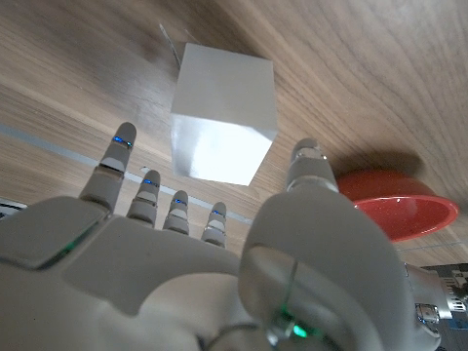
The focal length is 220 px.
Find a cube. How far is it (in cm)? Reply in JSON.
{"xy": [222, 113], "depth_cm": 12.8}
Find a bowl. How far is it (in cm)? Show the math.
Position in the image: (398, 211)
Opposite edges: (346, 175), (437, 230)
Span in the image = √((437 − 346)² + (230 − 175)²) = 106 px
Real span ≈ 13.2 cm
Depth = focal length × real span ÷ span in the image = 220 × 13.2 ÷ 106 = 27.4 cm
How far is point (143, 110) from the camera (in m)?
0.21
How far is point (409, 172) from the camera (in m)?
0.27
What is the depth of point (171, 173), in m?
0.31
